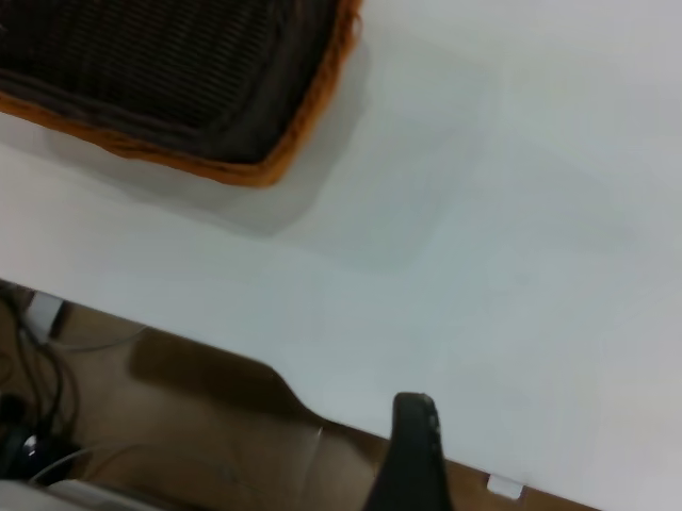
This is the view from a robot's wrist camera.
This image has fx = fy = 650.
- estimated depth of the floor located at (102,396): 1245 mm
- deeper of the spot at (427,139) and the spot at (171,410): the spot at (171,410)
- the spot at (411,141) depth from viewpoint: 528 mm
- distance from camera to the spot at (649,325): 475 mm
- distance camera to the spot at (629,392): 464 mm
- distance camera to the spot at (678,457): 451 mm
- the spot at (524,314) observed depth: 485 mm
